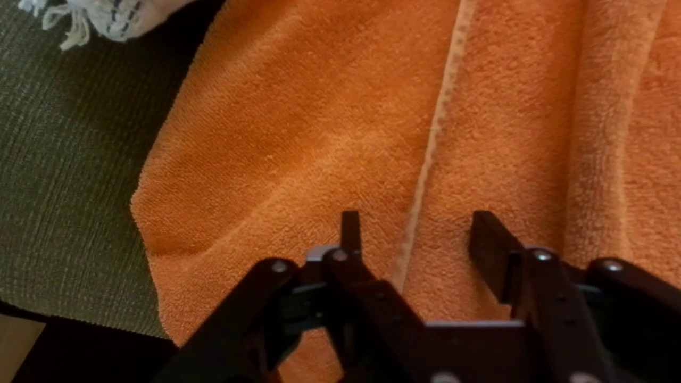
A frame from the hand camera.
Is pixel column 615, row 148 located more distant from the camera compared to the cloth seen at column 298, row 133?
no
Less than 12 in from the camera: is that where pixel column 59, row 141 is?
yes
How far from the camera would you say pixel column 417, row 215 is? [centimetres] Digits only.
17.5
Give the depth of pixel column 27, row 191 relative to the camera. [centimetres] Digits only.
22.8
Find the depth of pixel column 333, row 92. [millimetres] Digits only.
206
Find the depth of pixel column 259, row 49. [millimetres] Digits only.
200
